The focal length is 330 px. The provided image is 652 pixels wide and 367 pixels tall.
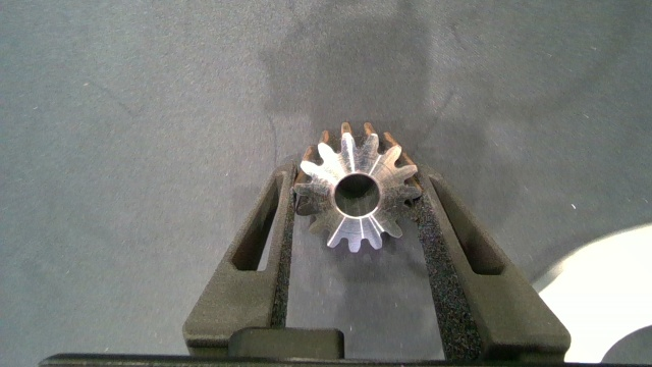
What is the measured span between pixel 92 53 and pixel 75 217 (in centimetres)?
7.3

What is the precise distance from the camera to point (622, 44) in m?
0.117

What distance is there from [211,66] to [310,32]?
0.130ft

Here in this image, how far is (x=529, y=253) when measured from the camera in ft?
0.473

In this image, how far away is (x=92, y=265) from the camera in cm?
15.6

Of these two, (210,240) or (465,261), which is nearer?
(465,261)

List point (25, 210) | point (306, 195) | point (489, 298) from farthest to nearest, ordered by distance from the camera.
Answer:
point (25, 210) → point (306, 195) → point (489, 298)

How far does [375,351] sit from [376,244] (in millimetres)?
75

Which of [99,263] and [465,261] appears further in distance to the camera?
[99,263]

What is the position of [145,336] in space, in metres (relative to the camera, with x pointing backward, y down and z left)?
(-0.169, 0.079, 0.093)

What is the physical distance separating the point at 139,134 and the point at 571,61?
0.169m

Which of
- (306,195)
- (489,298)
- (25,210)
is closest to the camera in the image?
(489,298)

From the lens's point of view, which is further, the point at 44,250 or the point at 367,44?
the point at 44,250

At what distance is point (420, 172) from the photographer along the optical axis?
0.118 meters

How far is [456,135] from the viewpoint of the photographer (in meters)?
0.129

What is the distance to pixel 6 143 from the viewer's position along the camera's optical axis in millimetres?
139

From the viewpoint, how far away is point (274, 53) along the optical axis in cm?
12.3

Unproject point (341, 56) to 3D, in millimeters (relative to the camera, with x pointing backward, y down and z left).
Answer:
(-122, -47, -6)

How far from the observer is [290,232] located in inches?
3.79

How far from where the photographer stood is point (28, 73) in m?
0.129

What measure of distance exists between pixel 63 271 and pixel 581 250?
23.9 centimetres

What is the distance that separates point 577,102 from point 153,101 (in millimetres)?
164

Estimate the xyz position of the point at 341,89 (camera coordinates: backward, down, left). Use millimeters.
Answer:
(-125, -36, -6)
